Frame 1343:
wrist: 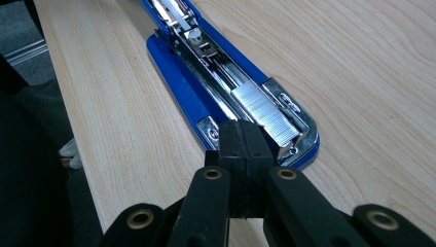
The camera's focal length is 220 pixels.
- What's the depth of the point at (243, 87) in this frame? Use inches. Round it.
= 4
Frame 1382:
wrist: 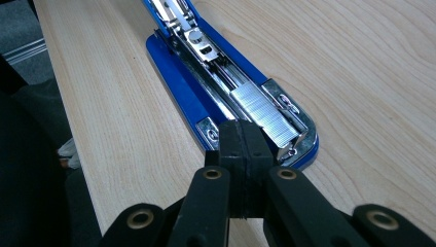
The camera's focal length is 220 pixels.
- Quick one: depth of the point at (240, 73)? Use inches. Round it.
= 5
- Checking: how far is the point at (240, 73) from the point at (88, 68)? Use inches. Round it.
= 5
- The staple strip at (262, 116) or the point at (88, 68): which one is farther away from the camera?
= point at (88, 68)
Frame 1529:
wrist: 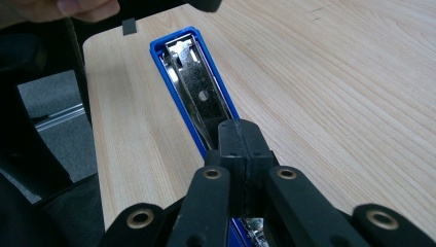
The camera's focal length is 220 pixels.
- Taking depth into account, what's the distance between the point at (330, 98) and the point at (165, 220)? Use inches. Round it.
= 8
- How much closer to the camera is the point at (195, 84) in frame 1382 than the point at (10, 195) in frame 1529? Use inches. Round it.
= 3
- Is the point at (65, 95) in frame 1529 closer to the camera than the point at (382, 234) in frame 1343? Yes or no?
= No.
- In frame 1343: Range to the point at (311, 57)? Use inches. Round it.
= 6
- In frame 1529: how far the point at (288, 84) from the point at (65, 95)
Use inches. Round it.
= 57
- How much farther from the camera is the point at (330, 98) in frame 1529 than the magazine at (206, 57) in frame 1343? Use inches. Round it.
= 3
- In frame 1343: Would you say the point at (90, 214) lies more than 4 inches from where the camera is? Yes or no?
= Yes.
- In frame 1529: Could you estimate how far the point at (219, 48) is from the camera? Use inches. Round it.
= 11
